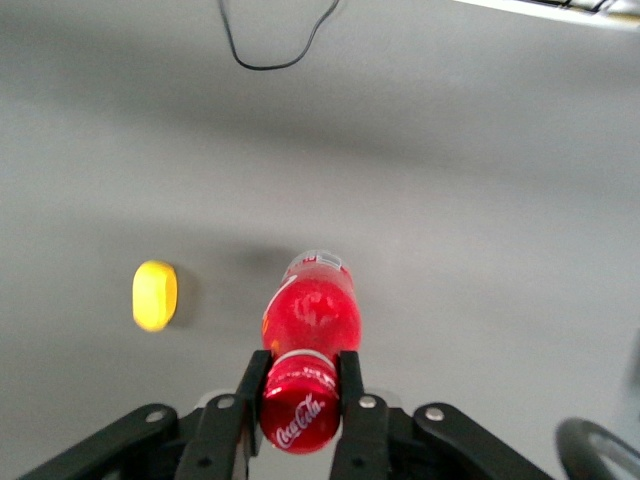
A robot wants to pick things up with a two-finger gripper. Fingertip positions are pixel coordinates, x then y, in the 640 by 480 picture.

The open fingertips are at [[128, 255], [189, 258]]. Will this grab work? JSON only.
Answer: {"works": false, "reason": "slips"}

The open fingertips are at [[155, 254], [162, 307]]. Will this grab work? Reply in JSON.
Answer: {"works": false, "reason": "finger_hits_object"}

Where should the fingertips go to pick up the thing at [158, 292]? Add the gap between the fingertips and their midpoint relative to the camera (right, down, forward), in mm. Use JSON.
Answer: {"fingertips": [[130, 288], [188, 299]], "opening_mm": 71, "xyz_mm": [-201, 66, 468]}

